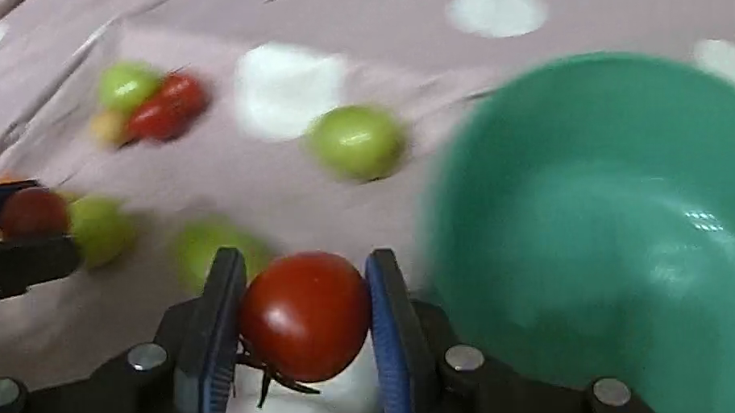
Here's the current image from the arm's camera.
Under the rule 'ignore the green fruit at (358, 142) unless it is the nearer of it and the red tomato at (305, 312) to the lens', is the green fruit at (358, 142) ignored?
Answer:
yes
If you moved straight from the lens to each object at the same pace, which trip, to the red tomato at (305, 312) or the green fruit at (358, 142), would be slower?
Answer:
the green fruit
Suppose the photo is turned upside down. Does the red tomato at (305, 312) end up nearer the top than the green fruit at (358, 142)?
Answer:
yes
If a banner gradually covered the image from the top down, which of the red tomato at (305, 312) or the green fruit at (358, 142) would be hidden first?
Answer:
the green fruit
